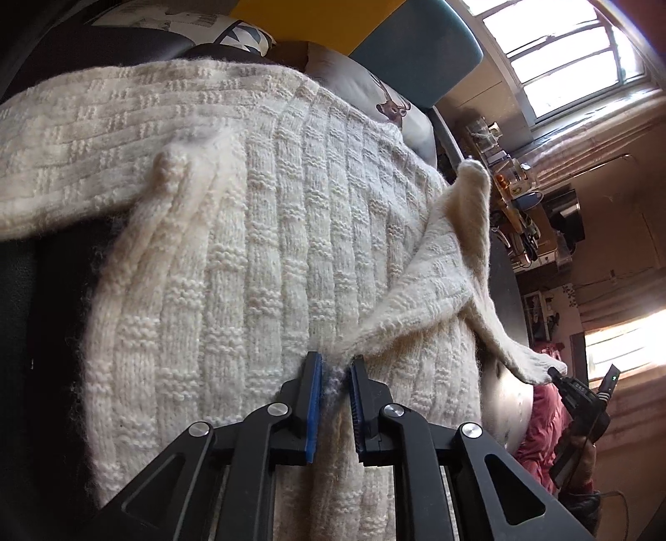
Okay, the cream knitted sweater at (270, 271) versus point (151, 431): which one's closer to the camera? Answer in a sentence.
Point (151, 431) is closer.

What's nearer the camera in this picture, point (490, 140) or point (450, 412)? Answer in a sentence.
Point (450, 412) is in front.

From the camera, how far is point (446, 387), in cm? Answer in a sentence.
That's 13.7 centimeters.

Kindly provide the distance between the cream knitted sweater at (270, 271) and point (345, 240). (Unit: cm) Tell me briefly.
Estimated: 5.7 centimeters.

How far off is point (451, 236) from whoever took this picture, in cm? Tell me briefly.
Somewhere near 20.1 centimeters.

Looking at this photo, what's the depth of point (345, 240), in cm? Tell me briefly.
Estimated at 15.0 centimeters.

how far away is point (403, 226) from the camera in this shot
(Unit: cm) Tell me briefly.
Roughly 19.4 centimeters from the viewpoint.

